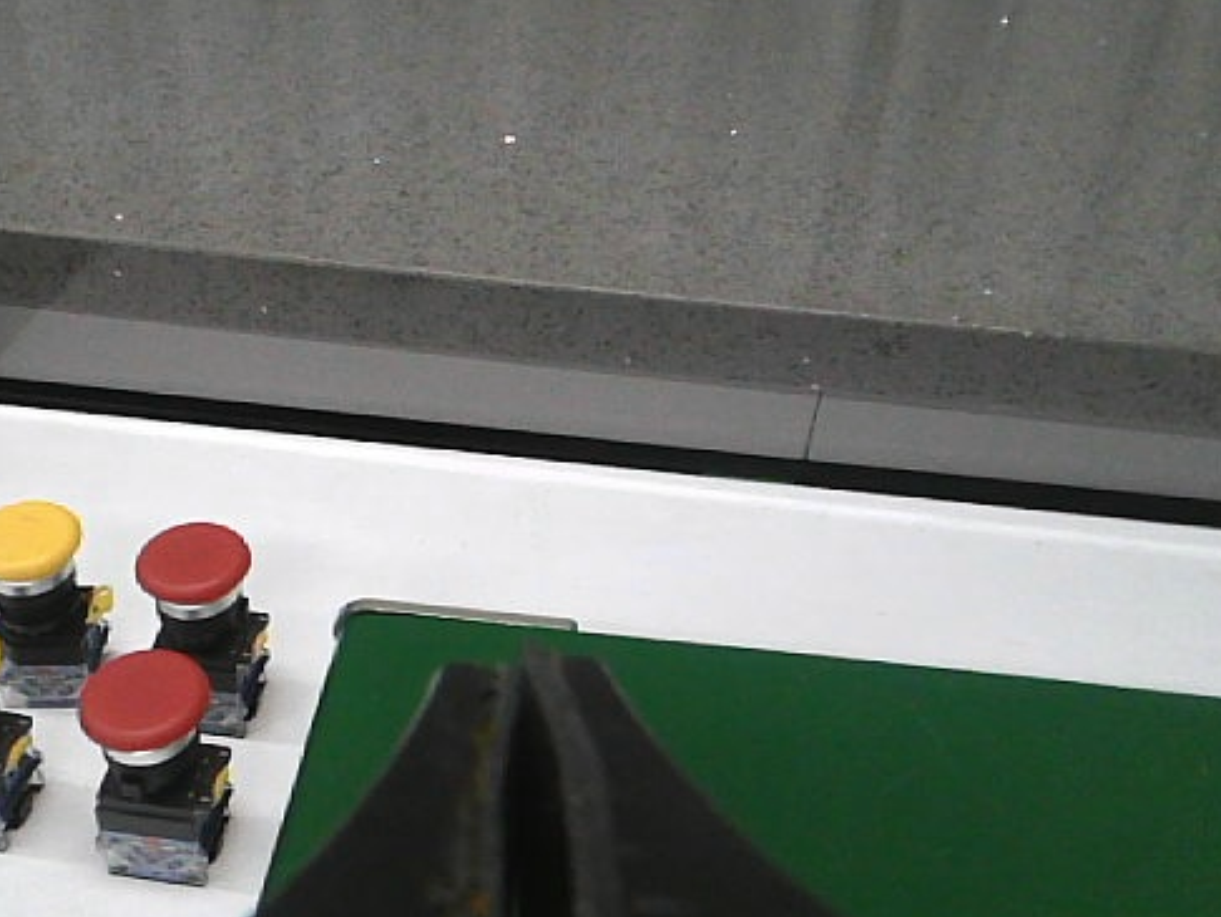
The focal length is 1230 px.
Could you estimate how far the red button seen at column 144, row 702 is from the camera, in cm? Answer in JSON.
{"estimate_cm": 36.7}
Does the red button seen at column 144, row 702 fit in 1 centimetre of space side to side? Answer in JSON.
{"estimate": false}
